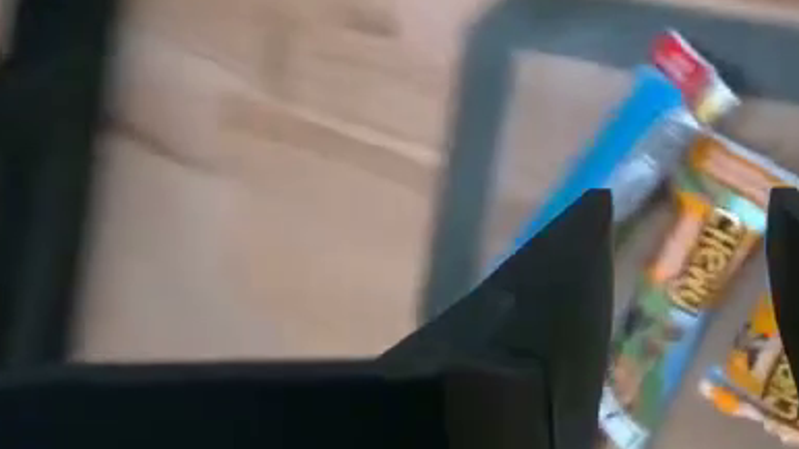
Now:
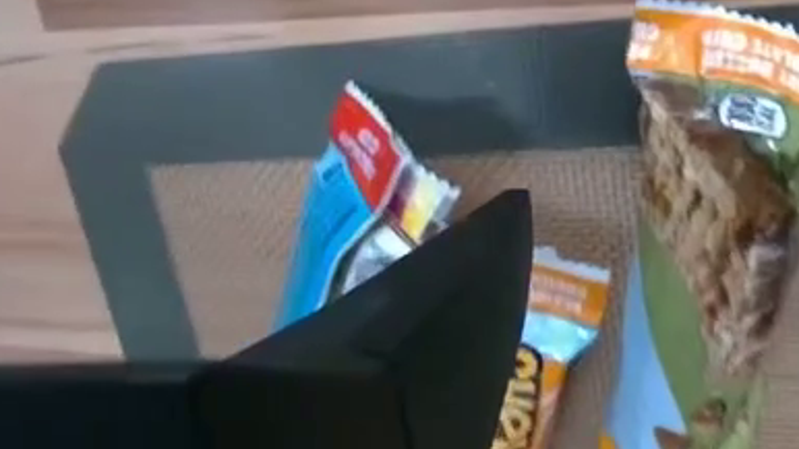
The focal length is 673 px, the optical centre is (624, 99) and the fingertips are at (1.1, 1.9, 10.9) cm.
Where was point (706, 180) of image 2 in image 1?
out of view
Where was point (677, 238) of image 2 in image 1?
out of view
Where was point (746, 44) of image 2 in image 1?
out of view
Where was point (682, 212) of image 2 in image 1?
out of view
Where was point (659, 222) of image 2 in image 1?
out of view
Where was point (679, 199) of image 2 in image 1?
out of view
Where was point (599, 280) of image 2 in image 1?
[795, 186]
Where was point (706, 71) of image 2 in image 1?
out of view
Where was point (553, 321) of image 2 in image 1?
[754, 207]
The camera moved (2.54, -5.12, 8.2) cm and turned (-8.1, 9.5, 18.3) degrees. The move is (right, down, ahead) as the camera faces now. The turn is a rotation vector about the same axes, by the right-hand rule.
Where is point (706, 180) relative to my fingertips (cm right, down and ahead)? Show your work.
Same point in image 1: out of view, so can't triangulate
Estimated depth ≈ 10.8 cm
Right of the camera = (x - centre x) * depth / focal length = (706 - 624) * 10.8 / 673 = 1.3 cm
Down from the camera = (y - centre y) * depth / focal length = (180 - 99) * 10.8 / 673 = 1.3 cm
Offset = (right, down, depth) - fingertips = (1.3, 1.3, 10.8) - (1.1, 1.9, 10.9) = (0.2, -0.6, -0.1) cm
Between the fingers? yes
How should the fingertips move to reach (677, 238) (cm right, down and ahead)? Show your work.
Same point in image 1: out of view, so can't triangulate
Estimated depth ≈ 11.1 cm
Right of the camera = (x - centre x) * depth / focal length = (677 - 624) * 11.1 / 673 = 0.9 cm
Down from the camera = (y - centre y) * depth / focal length = (238 - 99) * 11.1 / 673 = 2.3 cm
Offset = (right, down, depth) - fingertips = (0.9, 2.3, 11.1) - (1.1, 1.9, 10.9) = (-0.2, 0.4, 0.2) cm
Between the fingers? yes
